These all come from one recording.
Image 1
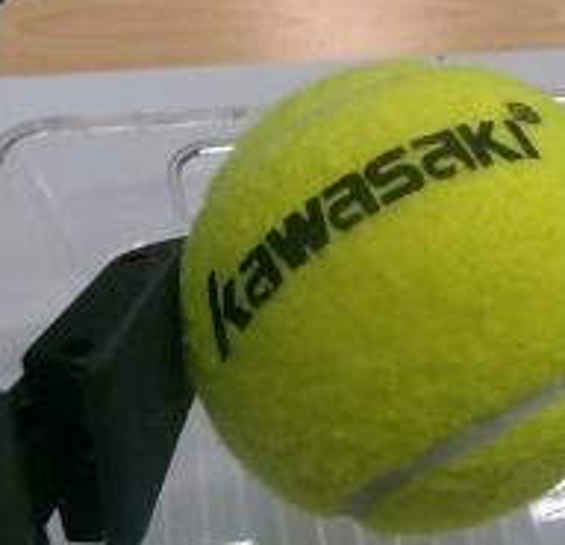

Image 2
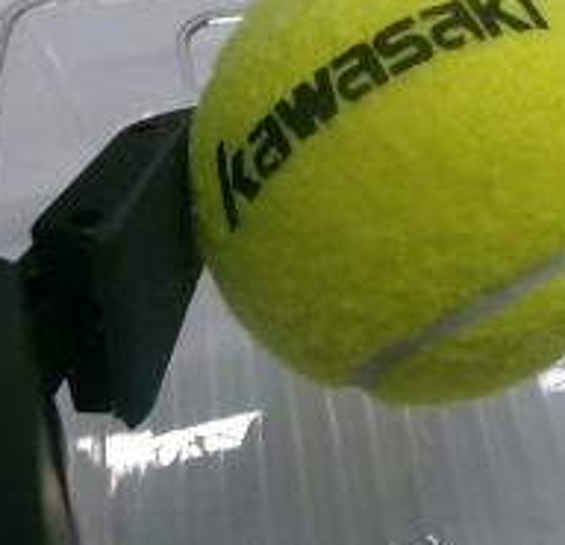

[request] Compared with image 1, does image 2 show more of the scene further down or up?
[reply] down
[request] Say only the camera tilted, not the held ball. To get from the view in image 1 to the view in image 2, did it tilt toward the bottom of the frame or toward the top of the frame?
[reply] toward the bottom of the frame
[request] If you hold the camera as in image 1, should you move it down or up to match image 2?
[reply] down
